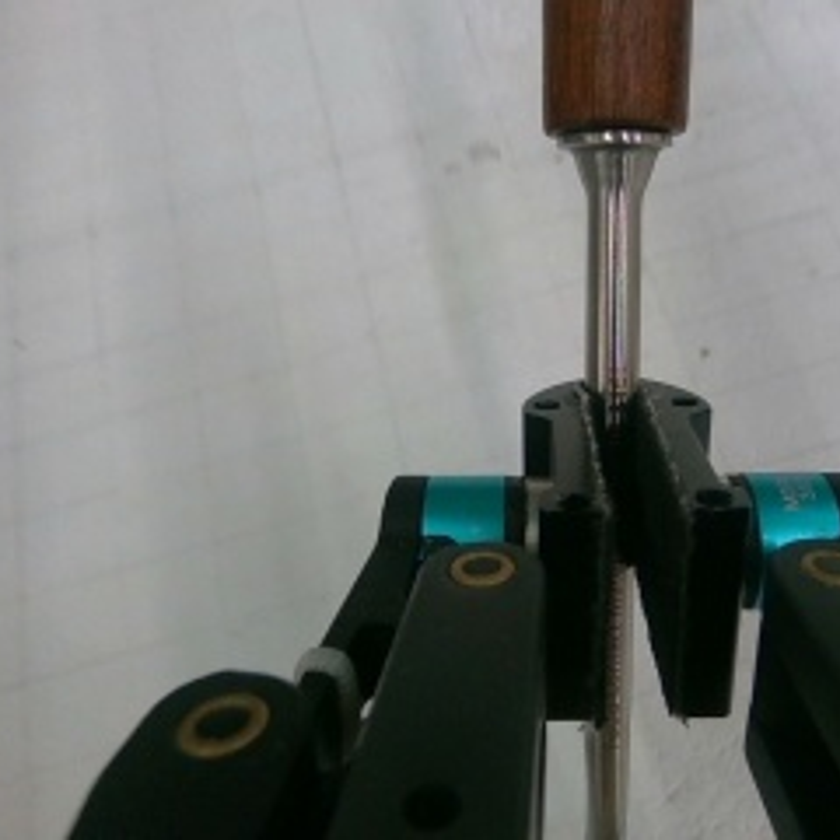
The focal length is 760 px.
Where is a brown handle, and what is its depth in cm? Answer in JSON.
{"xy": [617, 61], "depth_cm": 8.9}
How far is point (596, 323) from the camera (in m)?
0.105
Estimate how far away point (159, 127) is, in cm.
22.1
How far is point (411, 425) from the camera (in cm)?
18.0
